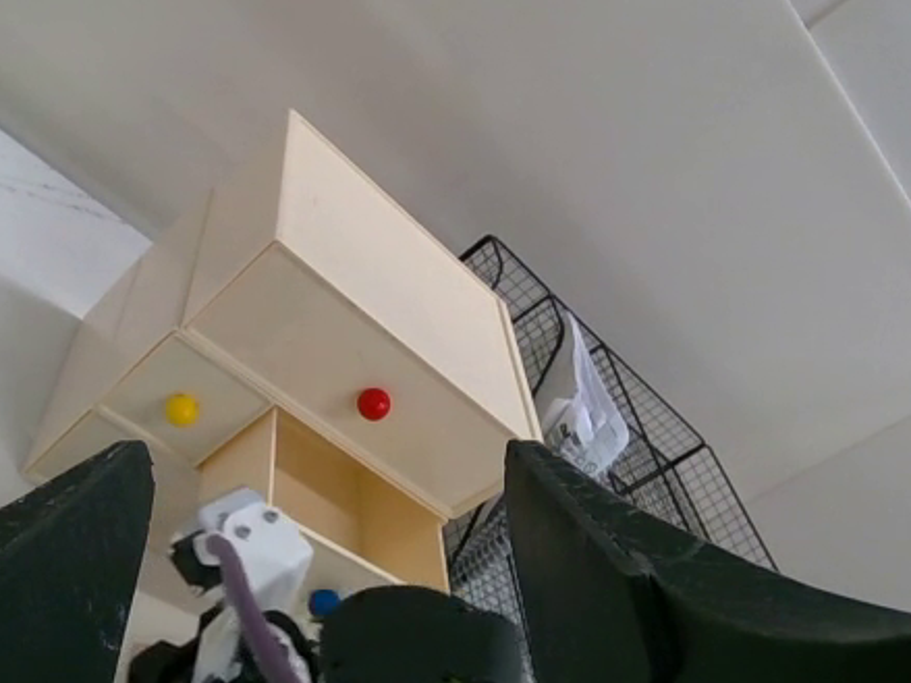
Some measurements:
1. Scanning the image column by column from right to left, which do you reach first, the red knob at column 374, row 399 or the yellow knob at column 179, row 407?
the red knob
2. When pixel columns are numbered from the right, which object has the smaller column index, the red knob at column 374, row 399 or the yellow knob at column 179, row 407?
the red knob
